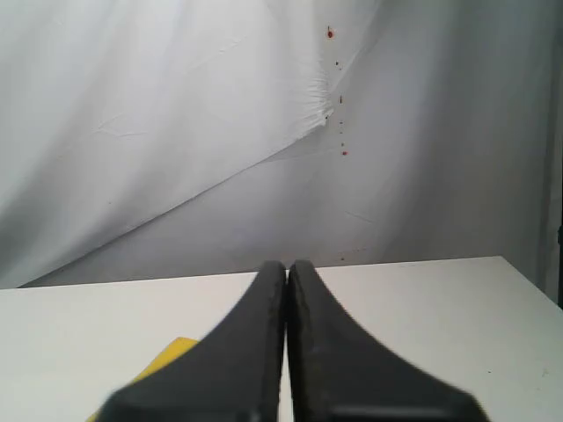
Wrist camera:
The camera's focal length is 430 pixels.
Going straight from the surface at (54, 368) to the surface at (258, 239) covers 438 mm.
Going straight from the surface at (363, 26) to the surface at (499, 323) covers 517 mm.
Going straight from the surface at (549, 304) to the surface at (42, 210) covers 842 mm.
